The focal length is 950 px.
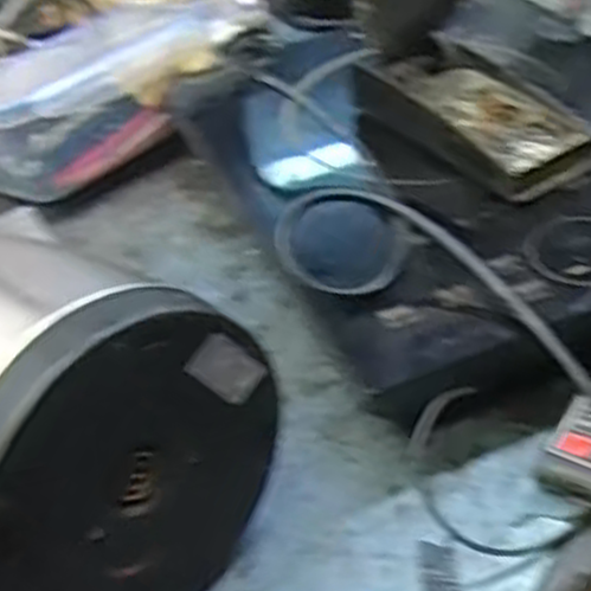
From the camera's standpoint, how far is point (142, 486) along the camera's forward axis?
1.328 feet

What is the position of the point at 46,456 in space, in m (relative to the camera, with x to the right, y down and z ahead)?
(-0.092, 0.060, 0.356)

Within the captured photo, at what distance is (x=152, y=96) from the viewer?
74.0 cm

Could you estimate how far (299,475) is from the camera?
0.493 metres

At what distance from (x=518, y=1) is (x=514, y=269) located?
36.6cm

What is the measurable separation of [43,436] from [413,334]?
0.656 feet

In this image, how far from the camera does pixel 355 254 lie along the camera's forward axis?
0.546m

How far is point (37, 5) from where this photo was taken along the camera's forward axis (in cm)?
90.4

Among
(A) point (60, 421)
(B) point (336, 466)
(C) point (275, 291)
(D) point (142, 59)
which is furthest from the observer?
(D) point (142, 59)

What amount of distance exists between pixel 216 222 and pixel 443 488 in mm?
300

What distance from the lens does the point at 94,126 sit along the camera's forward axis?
71.7cm

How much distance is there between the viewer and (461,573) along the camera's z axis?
436mm

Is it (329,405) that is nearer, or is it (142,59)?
(329,405)

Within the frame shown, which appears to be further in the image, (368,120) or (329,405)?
(368,120)

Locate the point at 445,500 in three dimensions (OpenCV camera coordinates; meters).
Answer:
(0.075, 0.102, 0.469)

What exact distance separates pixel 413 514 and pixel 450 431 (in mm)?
62

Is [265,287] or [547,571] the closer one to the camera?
[547,571]

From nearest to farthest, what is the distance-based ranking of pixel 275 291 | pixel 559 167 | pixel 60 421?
pixel 60 421 → pixel 559 167 → pixel 275 291

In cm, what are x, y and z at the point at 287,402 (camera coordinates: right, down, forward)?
(-0.4, 6.1, 54.0)

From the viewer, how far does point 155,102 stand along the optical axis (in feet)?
2.439

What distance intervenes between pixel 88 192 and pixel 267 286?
18.8cm

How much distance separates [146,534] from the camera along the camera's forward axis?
16.38 inches

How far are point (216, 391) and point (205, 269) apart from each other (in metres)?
0.243
